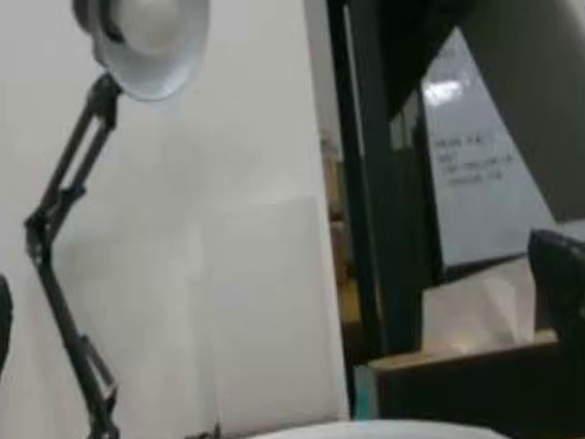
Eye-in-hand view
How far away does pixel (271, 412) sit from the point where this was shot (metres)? 0.835 metres
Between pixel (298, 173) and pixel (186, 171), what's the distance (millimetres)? 157 millimetres
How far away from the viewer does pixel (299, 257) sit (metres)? 0.837 metres
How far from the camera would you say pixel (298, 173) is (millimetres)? 870 millimetres
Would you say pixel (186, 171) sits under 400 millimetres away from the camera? nope
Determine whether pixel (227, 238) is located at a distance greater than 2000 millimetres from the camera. nope
